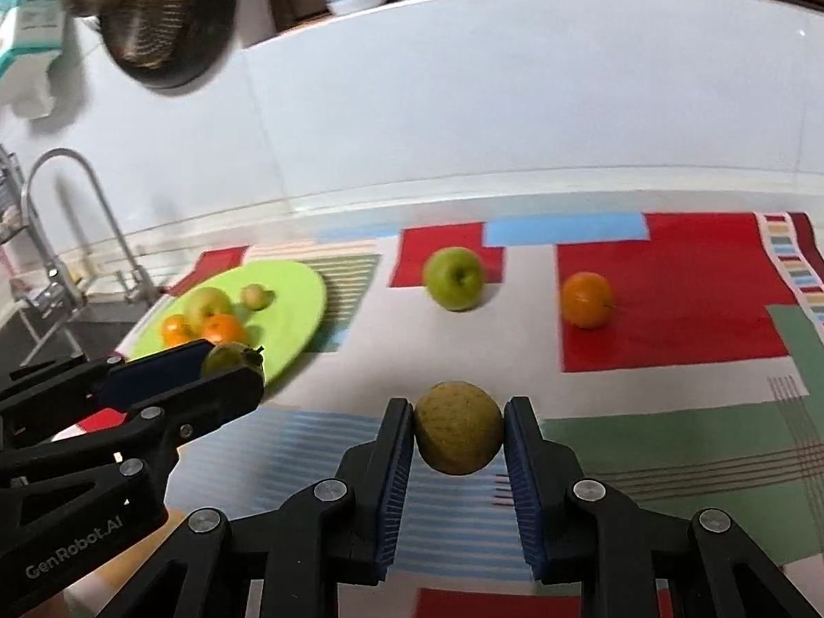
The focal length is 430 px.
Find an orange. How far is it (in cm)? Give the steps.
Pixel: (584, 297)
Opposite edges: (587, 272), (587, 329)
Apparent span = 329 - 272 = 57 px
Physical span ~ 4.0 cm
Depth = focal length * physical span / apparent span = 430 * 4.0 / 57 = 30.2 cm
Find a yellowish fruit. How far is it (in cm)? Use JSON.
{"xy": [461, 432], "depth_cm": 10.9}
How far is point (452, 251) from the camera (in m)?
0.333
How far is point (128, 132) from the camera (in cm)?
42.8
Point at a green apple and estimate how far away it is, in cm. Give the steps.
Pixel: (453, 279)
Opposite edges: (453, 247), (453, 311)
Apparent span = 311 - 247 = 64 px
Physical span ~ 5.0 cm
Depth = focal length * physical span / apparent span = 430 * 5.0 / 64 = 33.6 cm
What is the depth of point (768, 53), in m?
0.286
